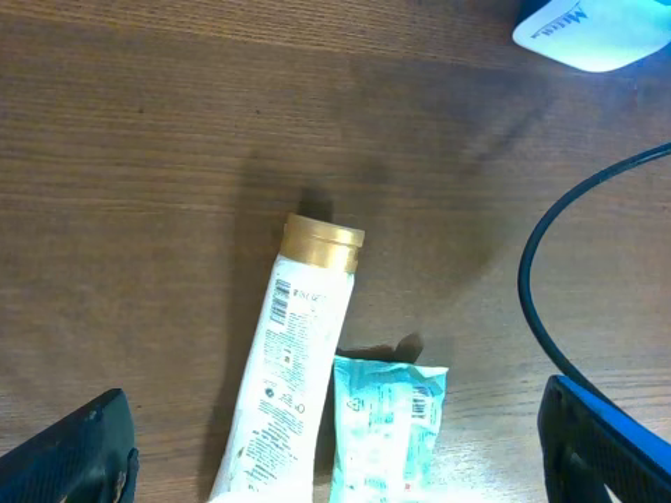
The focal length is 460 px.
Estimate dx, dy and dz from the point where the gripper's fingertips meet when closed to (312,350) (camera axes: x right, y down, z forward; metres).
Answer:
(-0.010, 0.023, 0.167)

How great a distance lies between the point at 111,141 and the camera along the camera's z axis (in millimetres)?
259

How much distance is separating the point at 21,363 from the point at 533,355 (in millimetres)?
362

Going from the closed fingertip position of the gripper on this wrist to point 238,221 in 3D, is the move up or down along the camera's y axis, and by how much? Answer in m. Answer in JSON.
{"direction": "up", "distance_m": 0.053}

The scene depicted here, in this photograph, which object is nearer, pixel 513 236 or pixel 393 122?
pixel 393 122

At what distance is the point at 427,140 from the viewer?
31.4cm

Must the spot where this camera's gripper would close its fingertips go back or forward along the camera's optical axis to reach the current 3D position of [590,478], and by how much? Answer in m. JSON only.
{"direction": "back", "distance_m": 0.029}

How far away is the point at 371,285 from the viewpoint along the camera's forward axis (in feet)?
1.046

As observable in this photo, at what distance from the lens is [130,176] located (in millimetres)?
265

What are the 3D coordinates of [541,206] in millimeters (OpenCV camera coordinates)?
(157, -35, 348)

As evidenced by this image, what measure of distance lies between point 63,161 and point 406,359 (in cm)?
25.8

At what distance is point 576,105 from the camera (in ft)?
1.129

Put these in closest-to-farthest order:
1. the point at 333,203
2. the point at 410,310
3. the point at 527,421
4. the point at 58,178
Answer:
the point at 527,421, the point at 58,178, the point at 333,203, the point at 410,310

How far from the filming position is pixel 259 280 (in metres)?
0.296

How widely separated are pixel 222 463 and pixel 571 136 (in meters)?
0.343

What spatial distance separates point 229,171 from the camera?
0.280 m

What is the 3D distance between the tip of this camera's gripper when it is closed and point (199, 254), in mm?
207

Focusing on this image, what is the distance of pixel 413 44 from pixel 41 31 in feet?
0.724

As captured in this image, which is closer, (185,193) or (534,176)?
(185,193)

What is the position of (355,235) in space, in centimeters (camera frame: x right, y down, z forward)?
(1.2, -0.9, 26.5)

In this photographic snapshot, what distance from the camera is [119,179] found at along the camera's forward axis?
10.38 inches

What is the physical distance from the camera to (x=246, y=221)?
0.288m

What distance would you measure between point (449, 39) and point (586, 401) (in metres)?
0.289

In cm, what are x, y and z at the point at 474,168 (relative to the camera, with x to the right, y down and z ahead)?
(10.0, -6.0, 32.8)

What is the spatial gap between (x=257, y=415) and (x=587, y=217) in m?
0.292

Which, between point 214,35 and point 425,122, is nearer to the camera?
point 214,35

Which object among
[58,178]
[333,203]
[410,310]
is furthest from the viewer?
[410,310]
